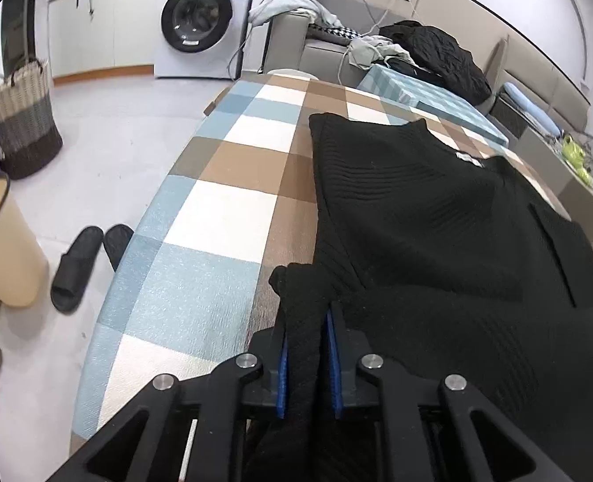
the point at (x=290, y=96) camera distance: 38.9 cm
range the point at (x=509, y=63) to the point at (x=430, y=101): 233.1 cm
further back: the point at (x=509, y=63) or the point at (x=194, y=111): The point at (x=509, y=63)
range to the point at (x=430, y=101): 98.1 cm
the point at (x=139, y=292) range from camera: 15.1 cm
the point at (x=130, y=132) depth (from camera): 116.0 cm
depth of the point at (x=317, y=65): 144.7 cm
